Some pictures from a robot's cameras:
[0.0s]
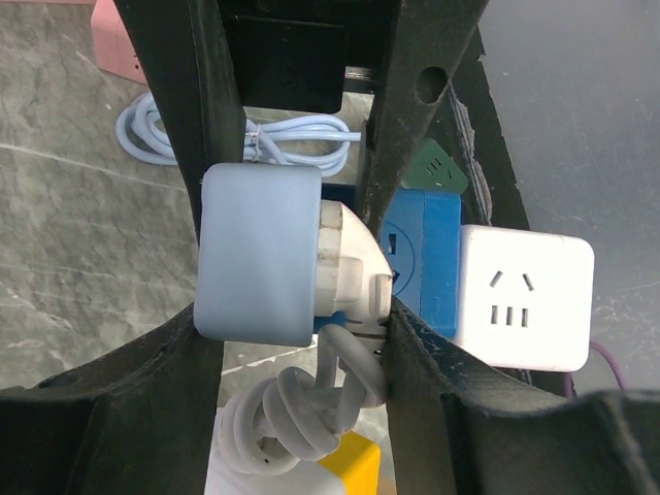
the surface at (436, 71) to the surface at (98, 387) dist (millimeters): 103
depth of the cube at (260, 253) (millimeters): 101
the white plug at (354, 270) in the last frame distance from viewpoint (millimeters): 119
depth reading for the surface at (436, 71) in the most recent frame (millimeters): 114
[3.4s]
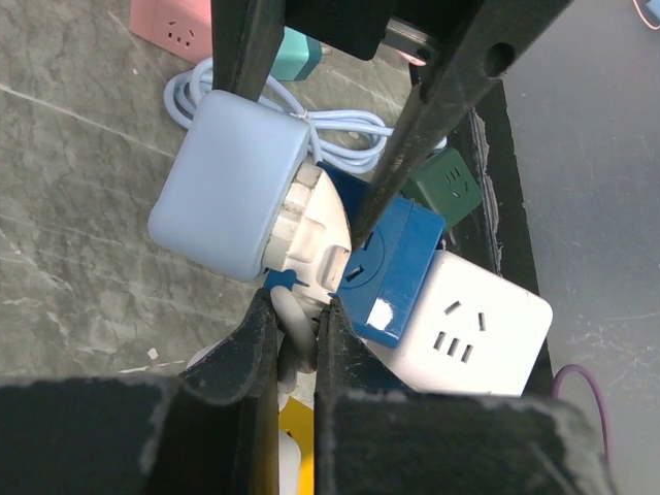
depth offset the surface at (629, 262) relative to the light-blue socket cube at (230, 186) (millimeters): 440
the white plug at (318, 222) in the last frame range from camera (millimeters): 126
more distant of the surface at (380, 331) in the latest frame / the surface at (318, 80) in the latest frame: surface at (318, 80) in the latest frame
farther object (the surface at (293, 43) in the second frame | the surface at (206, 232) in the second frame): surface at (293, 43) in the second frame
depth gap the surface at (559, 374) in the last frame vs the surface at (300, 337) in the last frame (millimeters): 357
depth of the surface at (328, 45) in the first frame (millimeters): 140
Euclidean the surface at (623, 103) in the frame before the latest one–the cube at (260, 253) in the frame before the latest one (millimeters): 644
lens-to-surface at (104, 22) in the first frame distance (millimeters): 288
